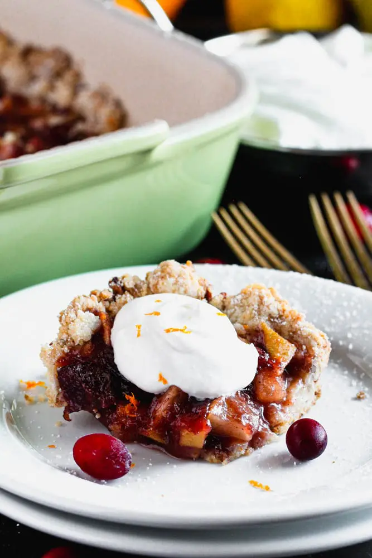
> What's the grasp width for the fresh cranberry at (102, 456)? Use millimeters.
That'd be about 13 mm.
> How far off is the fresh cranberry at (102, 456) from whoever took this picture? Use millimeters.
Somewhere near 367 mm.
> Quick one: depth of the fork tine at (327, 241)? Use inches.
Around 20.6 in.
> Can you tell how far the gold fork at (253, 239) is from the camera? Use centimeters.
I'd say 53.0 cm.
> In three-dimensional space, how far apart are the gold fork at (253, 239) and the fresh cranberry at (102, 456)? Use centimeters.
Just about 18.4 cm.
